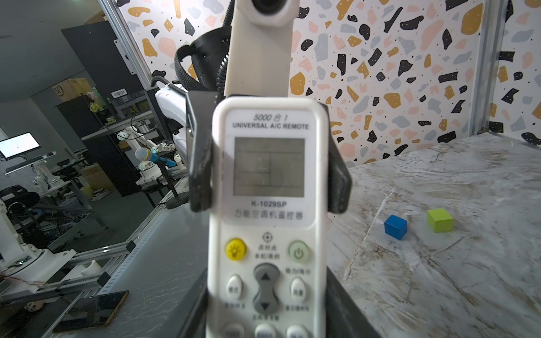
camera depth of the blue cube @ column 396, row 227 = 38.5 centimetres.
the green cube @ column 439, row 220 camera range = 36.8 centimetres.
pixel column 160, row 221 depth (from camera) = 76.5 centimetres.
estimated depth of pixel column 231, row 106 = 7.7 centimetres.
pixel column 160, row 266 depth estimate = 54.7 centimetres.
